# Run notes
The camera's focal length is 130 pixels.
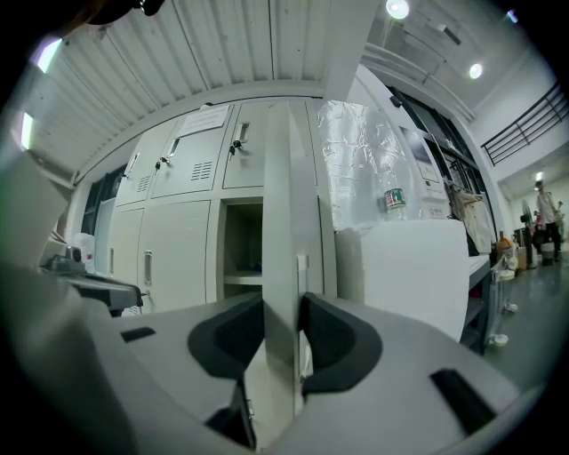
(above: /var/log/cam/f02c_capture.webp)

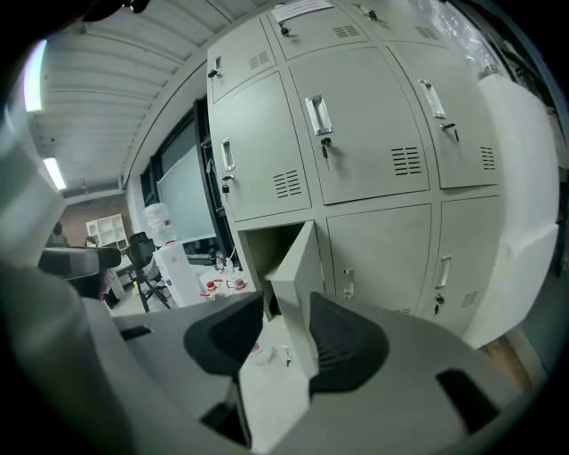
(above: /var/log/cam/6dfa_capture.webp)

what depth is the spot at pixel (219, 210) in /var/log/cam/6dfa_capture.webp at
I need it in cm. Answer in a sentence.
The camera is 140.6cm from the spot at pixel (219, 210) in /var/log/cam/6dfa_capture.webp.
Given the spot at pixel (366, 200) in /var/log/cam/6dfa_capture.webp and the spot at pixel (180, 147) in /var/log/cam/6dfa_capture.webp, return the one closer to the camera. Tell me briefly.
The spot at pixel (366, 200) in /var/log/cam/6dfa_capture.webp, it seems.
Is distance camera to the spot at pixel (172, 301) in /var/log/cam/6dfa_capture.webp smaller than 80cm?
No
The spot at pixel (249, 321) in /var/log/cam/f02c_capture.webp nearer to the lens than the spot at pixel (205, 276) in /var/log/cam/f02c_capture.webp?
Yes
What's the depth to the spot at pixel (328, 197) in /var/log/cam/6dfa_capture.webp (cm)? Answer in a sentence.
It's 30.7cm away.
